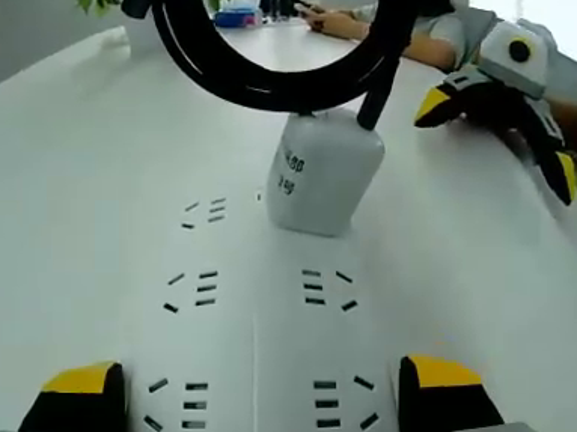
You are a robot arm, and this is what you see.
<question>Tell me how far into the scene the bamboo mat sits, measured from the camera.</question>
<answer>not visible</answer>
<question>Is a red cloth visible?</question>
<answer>nope</answer>
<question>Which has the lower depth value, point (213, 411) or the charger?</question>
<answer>point (213, 411)</answer>
